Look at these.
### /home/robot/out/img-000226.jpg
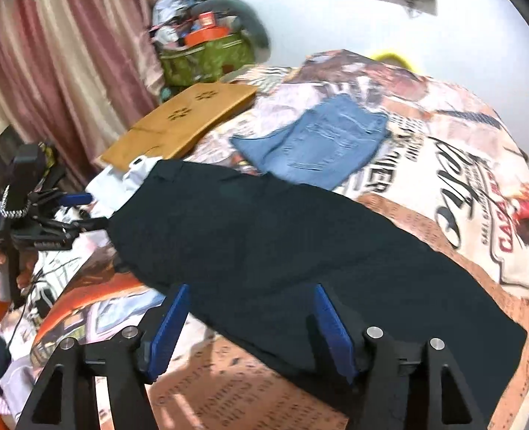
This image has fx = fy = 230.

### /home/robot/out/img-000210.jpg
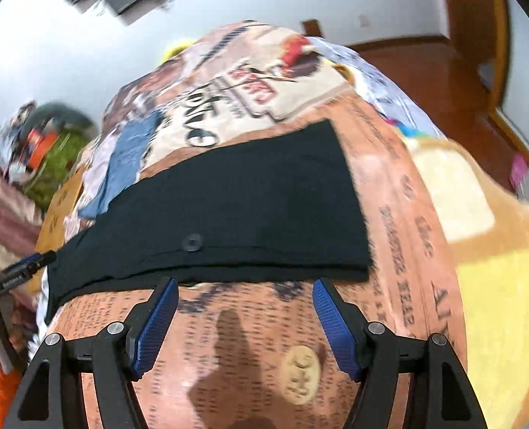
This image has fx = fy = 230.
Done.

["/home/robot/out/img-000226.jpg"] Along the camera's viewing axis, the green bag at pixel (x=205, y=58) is 47.2 inches out.
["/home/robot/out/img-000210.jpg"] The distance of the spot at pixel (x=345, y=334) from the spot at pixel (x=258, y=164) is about 7.8 inches.
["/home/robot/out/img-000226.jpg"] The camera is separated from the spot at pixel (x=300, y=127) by 18.9 inches.
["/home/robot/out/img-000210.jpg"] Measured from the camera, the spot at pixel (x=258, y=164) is 9.6 inches away.
